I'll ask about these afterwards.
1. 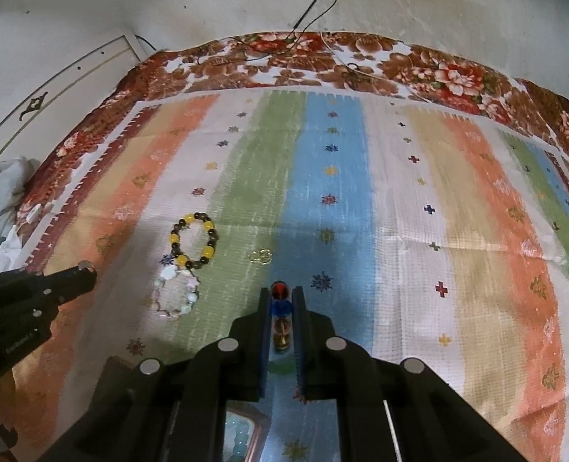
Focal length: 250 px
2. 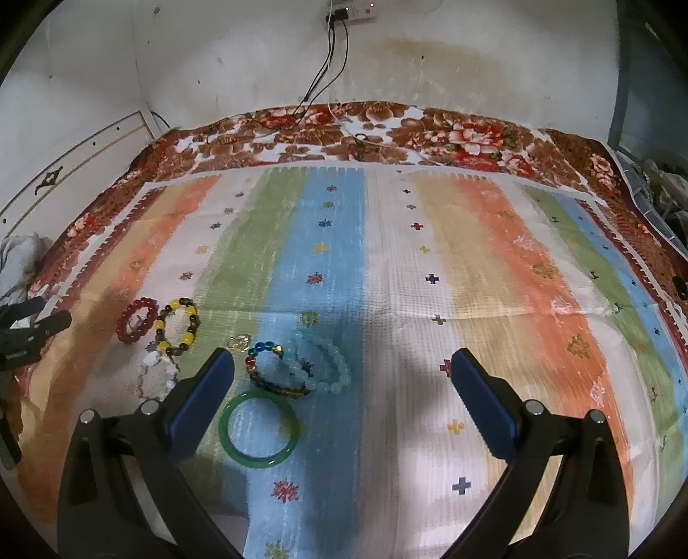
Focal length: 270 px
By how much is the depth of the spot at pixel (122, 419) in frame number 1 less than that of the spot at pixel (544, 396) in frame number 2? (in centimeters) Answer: 15.1cm
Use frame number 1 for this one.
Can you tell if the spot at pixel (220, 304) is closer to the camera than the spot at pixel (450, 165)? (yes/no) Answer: Yes
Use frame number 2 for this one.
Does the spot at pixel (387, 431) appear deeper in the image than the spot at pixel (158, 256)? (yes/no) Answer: No
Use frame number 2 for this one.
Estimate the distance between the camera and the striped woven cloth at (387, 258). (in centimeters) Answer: 34.3cm
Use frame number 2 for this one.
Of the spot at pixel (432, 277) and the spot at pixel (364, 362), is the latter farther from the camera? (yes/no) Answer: No
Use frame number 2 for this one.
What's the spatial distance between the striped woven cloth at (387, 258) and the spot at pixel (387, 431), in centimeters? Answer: 21.6cm
